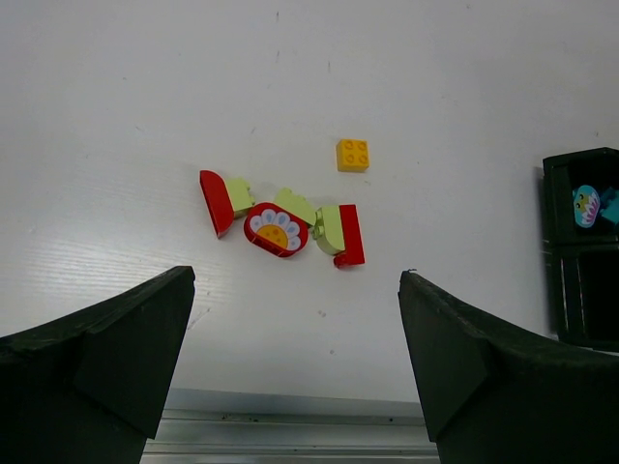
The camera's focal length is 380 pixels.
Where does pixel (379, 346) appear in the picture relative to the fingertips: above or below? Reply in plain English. In the picture, pixel (379, 346) is below the fingertips.
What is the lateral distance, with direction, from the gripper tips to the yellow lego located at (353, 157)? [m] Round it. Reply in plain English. Best guess: 0.05 m to the right.
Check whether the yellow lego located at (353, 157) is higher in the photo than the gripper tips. Yes.
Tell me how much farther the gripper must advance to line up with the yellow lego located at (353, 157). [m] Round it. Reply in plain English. Approx. 0.25 m.
